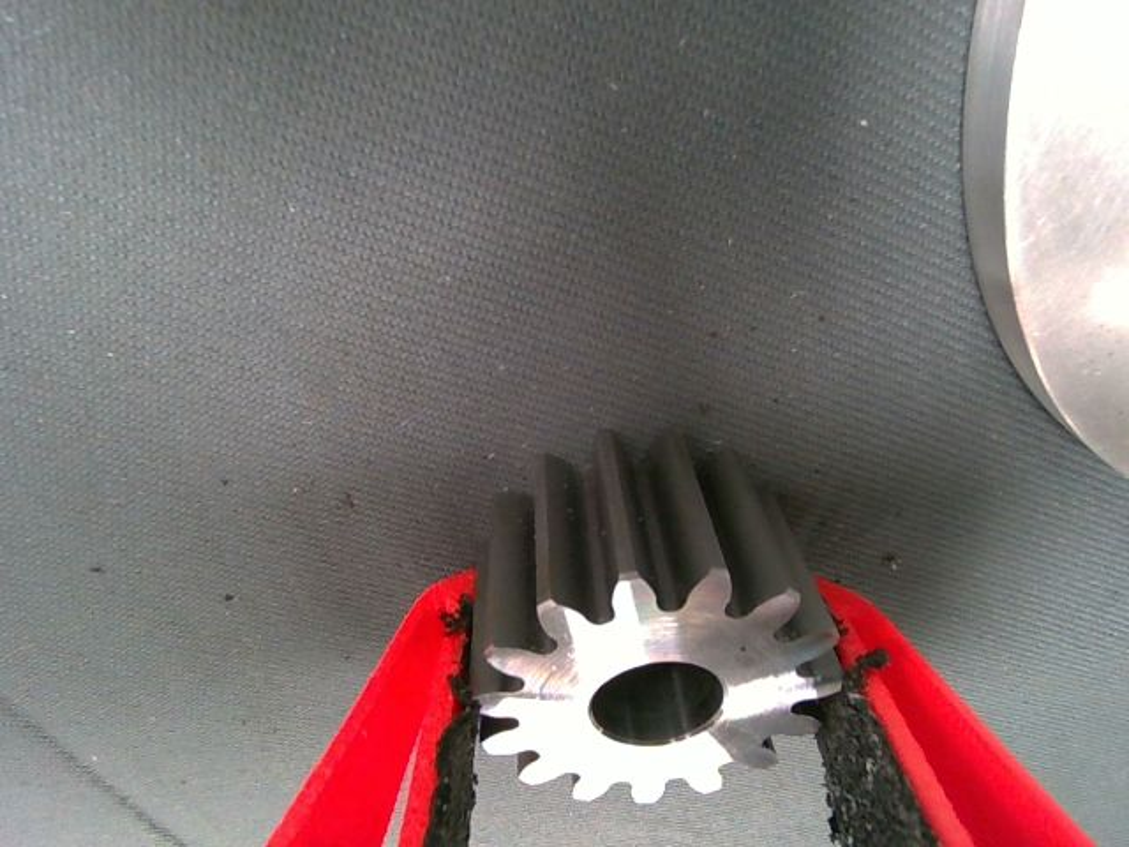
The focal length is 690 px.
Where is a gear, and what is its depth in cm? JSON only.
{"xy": [657, 627], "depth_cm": 6.9}
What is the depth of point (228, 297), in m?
0.07
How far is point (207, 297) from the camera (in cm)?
7.2
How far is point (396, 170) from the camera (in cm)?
6.6
